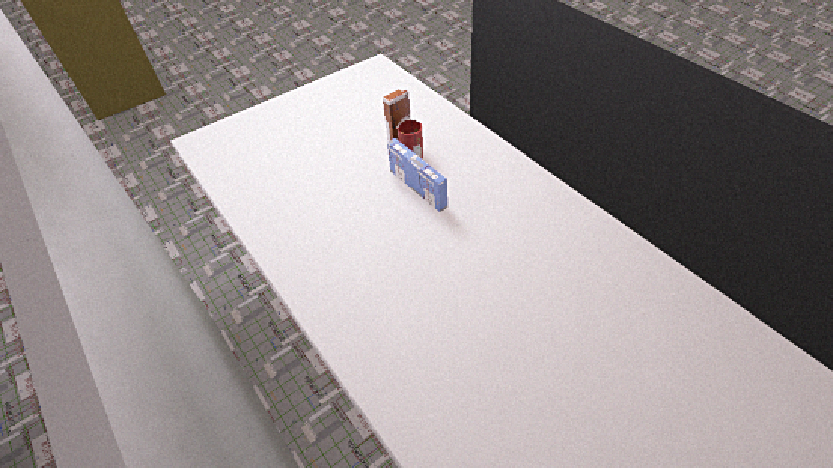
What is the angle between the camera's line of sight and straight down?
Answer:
Roughly 41 deg
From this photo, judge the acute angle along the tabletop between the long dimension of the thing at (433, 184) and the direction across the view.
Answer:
Roughly 51 deg
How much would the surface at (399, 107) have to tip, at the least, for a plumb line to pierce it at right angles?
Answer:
Roughly 89 deg
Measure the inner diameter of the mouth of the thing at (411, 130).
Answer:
Roughly 46 mm
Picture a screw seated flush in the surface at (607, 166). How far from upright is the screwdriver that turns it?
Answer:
Roughly 90 deg
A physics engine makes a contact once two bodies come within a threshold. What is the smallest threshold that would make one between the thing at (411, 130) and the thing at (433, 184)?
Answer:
Roughly 17 mm
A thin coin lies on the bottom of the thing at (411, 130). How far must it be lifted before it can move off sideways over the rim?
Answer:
Roughly 71 mm
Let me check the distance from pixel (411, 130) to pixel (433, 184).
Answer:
Roughly 178 mm
